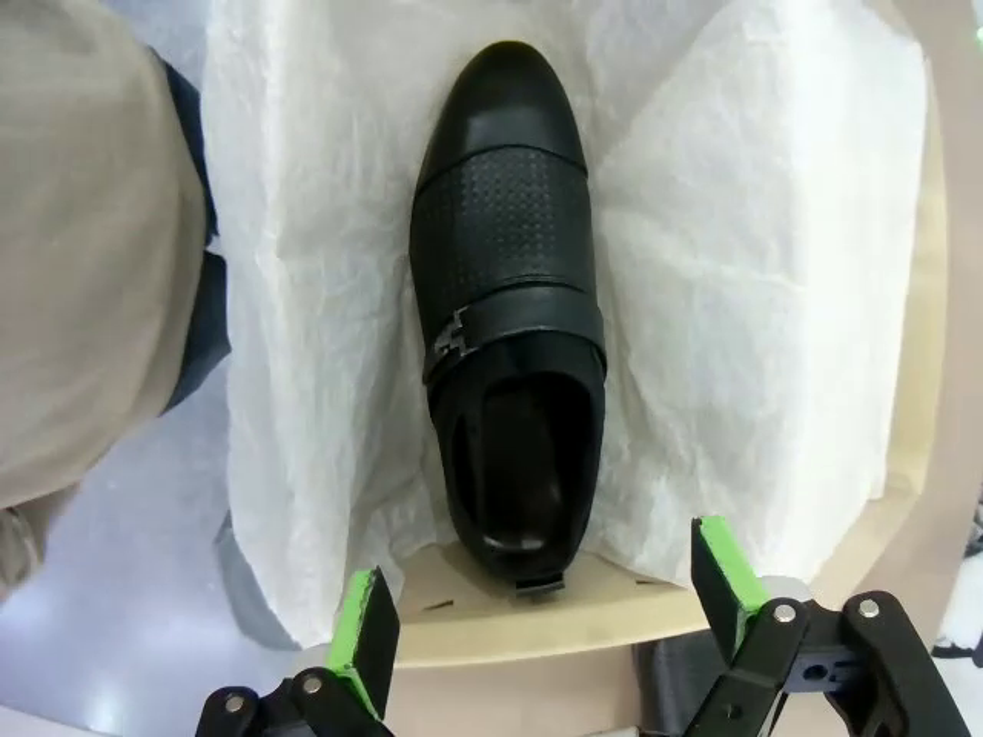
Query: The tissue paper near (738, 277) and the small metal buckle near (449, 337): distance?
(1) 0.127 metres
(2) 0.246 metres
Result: (1)
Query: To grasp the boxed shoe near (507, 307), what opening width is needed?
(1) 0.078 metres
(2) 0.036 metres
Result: (1)
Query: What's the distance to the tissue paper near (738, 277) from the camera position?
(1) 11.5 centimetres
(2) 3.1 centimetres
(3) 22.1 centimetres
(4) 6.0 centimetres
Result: (3)
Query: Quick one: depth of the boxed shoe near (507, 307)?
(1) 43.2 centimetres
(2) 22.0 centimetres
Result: (2)
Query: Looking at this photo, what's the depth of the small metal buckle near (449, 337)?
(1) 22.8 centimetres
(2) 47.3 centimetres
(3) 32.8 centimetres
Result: (1)
